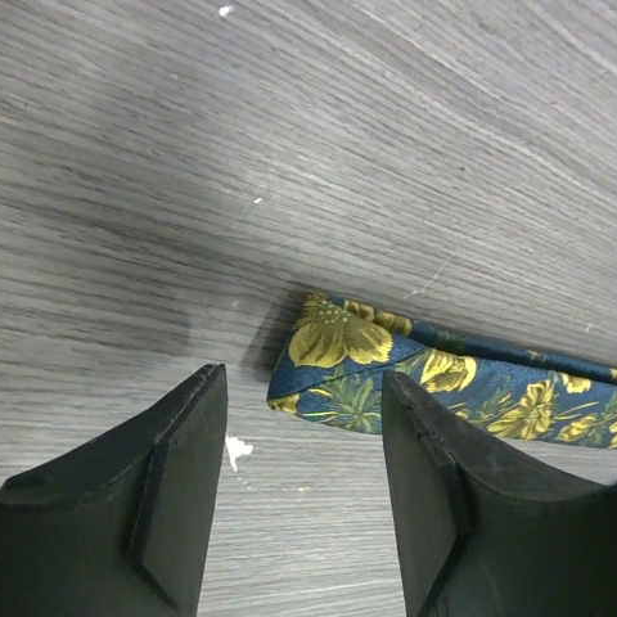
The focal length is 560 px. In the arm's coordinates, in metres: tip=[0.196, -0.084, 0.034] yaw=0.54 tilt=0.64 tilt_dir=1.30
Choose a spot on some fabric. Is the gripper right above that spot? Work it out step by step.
Fabric: pixel (532, 395)
Where the gripper would land: (277, 353)
Gap right in the picture ≈ 0.106 m
Gap up in the picture ≈ -0.043 m
Picture right, in the arm's axes = (cos(yaw), sin(yaw)) = (cos(0.54), sin(0.54)) = (0.858, 0.514)
Picture up, in the arm's axes = (-sin(yaw), cos(yaw)) = (-0.514, 0.858)
Move = gap right * picture right + gap up * picture up = 0.106 * (0.858, 0.514) + (-0.043) * (-0.514, 0.858) = (0.113, 0.018) m
New position = tip + move = (0.196, -0.084) + (0.113, 0.018) = (0.309, -0.066) m
Distance to move = sqrt(0.113^2 + 0.018^2) = 0.114 m
Lined up (within 0.02 m)? 0.114 >= 0.02, so no
